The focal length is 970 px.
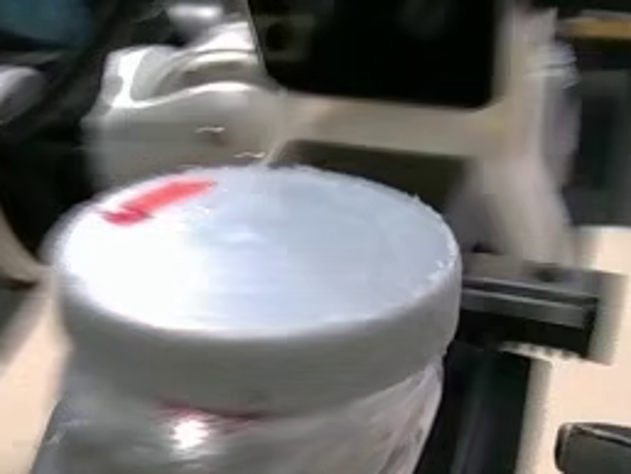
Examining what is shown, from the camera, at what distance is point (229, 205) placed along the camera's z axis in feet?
0.408

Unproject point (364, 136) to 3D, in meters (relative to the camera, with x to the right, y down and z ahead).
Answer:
(0.008, -0.017, 0.174)

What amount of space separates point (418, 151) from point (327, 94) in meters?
0.019

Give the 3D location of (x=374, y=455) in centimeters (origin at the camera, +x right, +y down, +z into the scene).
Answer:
(0.6, 2.3, 10.1)

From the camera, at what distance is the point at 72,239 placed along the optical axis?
108 mm

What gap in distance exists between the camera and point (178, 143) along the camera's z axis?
0.792 feet

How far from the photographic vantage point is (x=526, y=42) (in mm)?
162

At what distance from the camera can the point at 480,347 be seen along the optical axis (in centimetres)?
15.9

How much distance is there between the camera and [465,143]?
17.0cm

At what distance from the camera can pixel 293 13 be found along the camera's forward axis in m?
0.155

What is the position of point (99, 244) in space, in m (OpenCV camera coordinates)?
(-0.024, 0.001, 0.108)

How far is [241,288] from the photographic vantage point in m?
0.096

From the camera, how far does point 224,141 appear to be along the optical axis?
0.755 ft

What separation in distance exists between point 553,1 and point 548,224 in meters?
0.050
